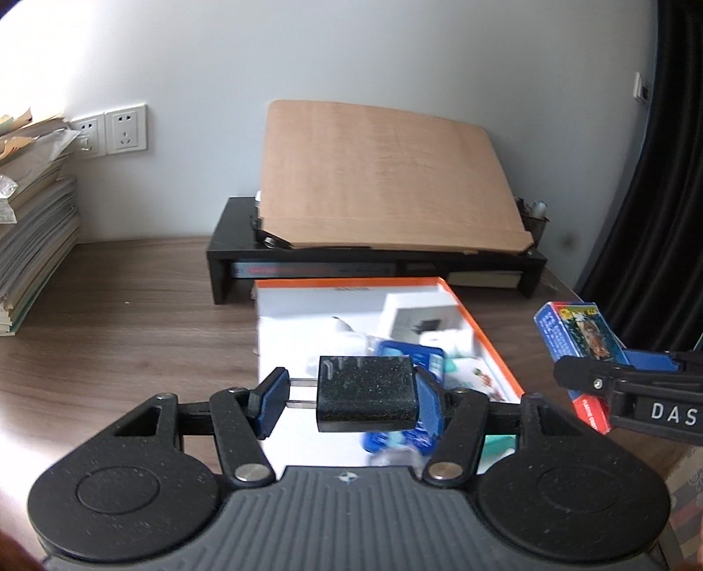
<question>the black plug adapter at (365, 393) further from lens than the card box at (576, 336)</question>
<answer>No</answer>
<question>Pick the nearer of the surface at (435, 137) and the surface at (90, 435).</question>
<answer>Should be the surface at (90, 435).</answer>
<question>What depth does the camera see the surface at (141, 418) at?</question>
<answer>The camera is 7.7 cm from the surface at (141, 418).</answer>
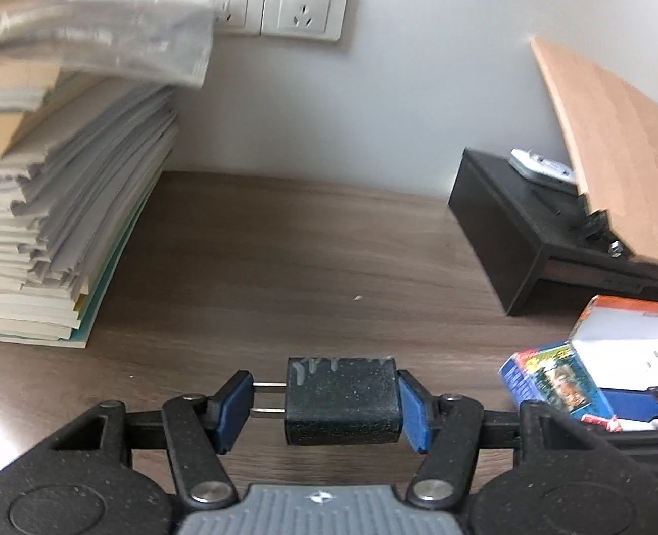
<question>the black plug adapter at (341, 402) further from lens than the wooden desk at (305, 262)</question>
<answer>No</answer>
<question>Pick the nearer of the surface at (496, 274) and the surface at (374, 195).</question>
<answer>Should be the surface at (496, 274).</answer>
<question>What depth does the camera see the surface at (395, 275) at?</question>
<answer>The camera is 31.4 cm from the surface at (395, 275).</answer>
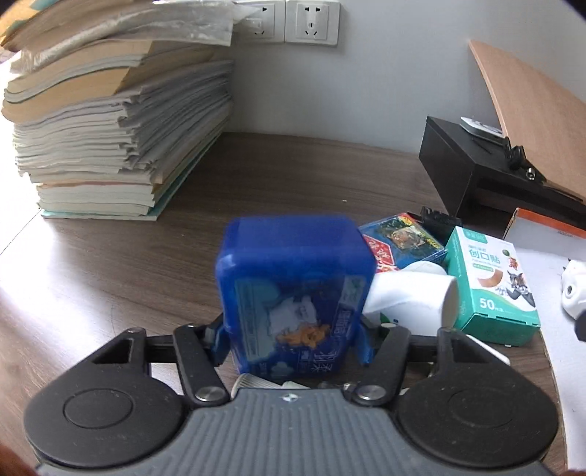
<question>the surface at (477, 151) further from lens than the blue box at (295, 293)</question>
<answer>Yes</answer>
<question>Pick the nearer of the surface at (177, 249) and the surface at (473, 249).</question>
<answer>Should be the surface at (473, 249).</answer>
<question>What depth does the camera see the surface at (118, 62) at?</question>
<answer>The camera is 14.6 cm from the surface at (118, 62).</answer>
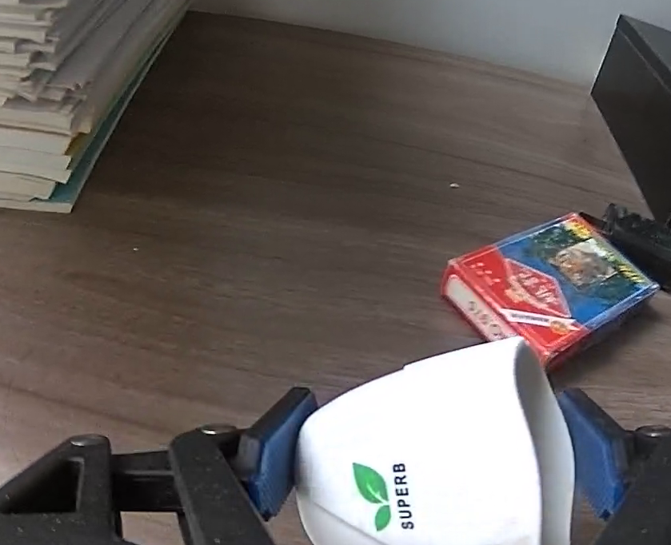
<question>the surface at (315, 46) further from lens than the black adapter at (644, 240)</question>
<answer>Yes</answer>
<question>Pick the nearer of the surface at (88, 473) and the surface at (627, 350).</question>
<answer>Should be the surface at (88, 473).</answer>
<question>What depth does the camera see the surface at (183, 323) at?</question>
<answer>The camera is 22.7 cm from the surface at (183, 323).</answer>
